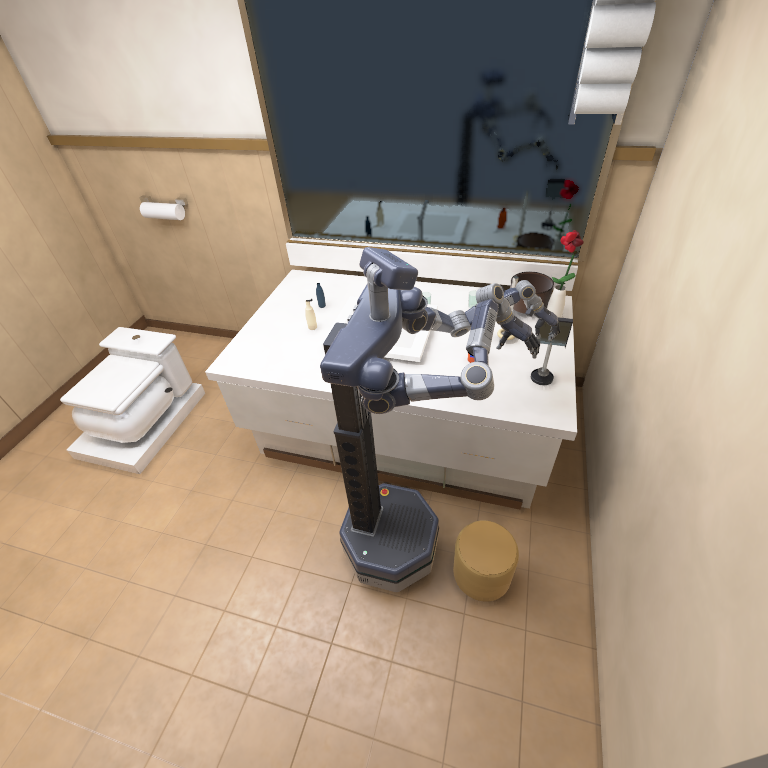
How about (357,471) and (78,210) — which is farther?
(78,210)

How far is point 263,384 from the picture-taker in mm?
2359

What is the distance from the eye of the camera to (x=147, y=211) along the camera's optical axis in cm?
324.2

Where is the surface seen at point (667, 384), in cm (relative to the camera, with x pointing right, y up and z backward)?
(110.2, -0.2, -172.9)

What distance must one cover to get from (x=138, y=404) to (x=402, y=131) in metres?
2.378

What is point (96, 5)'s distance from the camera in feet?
8.280

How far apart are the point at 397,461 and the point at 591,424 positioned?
130.4 centimetres

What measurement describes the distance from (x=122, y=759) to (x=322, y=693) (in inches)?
33.96

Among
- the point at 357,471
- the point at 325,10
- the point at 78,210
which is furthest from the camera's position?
the point at 78,210

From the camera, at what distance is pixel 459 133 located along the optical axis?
2414 millimetres

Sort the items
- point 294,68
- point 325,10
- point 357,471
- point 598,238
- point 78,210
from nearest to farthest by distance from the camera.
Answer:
point 357,471 → point 325,10 → point 294,68 → point 598,238 → point 78,210

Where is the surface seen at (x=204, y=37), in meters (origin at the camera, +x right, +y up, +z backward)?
(-1.002, 1.934, -2.483)

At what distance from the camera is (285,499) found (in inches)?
109.62

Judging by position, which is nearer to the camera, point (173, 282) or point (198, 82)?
point (198, 82)

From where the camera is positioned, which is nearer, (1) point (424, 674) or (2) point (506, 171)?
(1) point (424, 674)

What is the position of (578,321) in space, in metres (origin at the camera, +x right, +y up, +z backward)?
(1.322, 0.425, -3.024)

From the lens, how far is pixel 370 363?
1300mm

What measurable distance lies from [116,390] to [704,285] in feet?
10.442

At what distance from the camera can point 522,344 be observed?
2.446 meters

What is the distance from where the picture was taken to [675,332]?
1728 millimetres

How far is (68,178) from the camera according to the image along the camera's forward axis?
10.956 ft

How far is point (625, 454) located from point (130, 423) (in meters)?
2.910

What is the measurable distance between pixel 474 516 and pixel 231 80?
9.593ft
